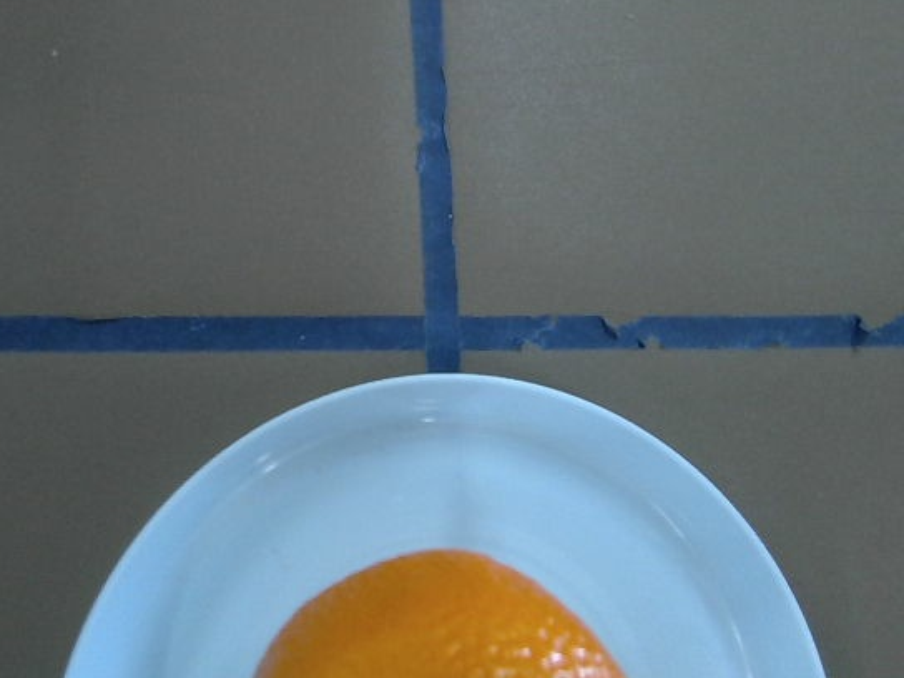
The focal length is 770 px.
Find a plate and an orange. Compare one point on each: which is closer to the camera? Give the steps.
Plate: pixel (522, 472), depth ≈ 20.2 cm
Orange: pixel (436, 625), depth ≈ 14.0 cm
Comparison: 14.0 < 20.2
Answer: orange
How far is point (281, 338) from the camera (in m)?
0.21
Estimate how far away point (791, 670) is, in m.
0.20
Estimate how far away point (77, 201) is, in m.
0.21
